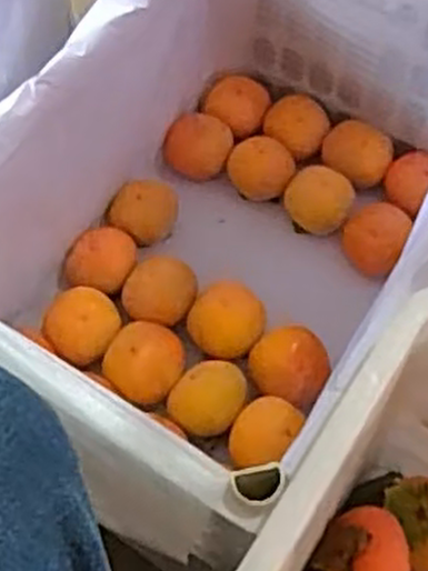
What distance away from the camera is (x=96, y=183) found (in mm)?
677

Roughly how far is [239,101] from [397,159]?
0.149m

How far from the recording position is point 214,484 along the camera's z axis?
0.420m

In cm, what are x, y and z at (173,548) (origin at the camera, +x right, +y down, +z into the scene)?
(-2.6, 16.5, 56.2)

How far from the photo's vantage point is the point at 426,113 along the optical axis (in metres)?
0.693

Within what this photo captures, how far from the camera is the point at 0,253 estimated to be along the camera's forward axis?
0.583 m

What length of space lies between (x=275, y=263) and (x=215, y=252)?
0.054 metres

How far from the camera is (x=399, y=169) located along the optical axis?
73.1cm

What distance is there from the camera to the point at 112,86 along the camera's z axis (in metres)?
0.620

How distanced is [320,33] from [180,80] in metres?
0.126

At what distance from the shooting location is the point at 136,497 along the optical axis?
0.554m

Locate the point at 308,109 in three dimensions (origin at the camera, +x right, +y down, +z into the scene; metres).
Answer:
(0.085, -0.159, 0.748)

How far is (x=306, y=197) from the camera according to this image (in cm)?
71.0

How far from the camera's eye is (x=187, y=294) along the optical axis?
66.2cm

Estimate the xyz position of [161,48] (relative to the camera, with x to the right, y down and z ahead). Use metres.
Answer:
(-0.042, -0.191, 0.657)
